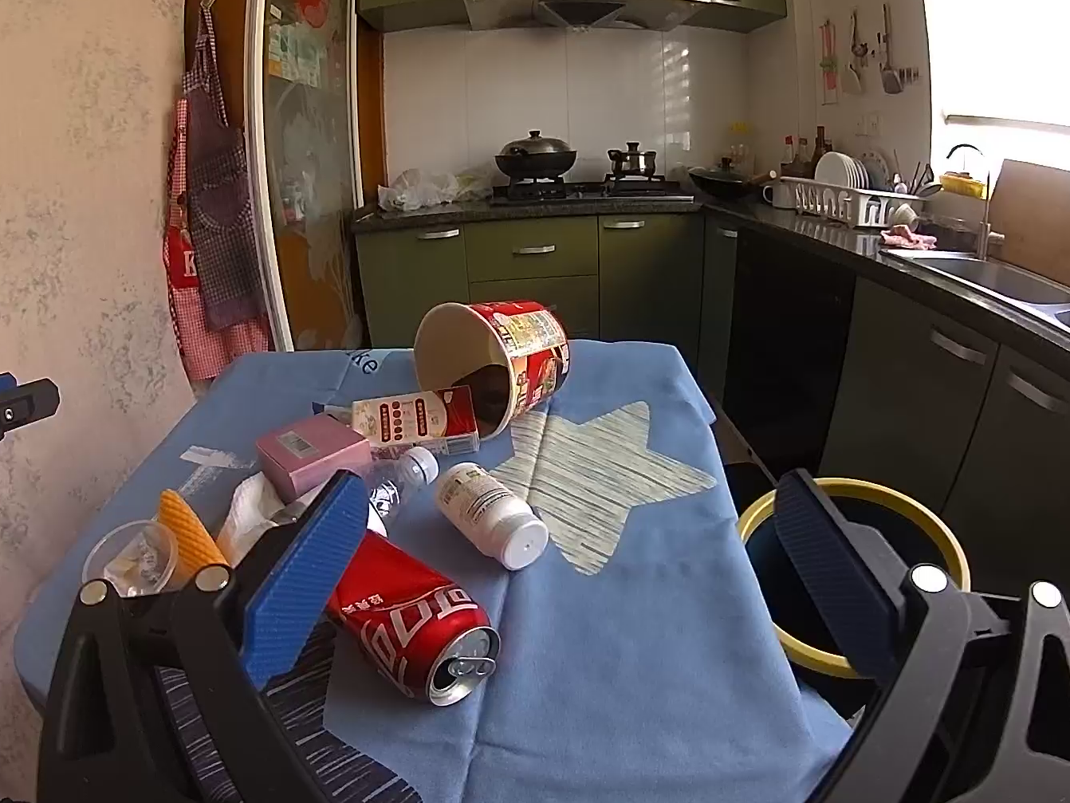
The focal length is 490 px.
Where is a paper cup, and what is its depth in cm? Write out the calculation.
Location: (510, 351)
Opposite edges: (452, 303), (529, 408)
Apparent size = √((529 - 452)² + (408 - 303)²) = 130 px
Physical size ≈ 12.1 cm
Distance from the camera = focal length · physical size / apparent size = 490 · 12.1 / 130 = 45.6 cm
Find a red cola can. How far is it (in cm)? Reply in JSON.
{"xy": [430, 639], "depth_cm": 19.3}
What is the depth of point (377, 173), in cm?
189.7
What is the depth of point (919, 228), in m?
1.114
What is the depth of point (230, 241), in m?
1.003
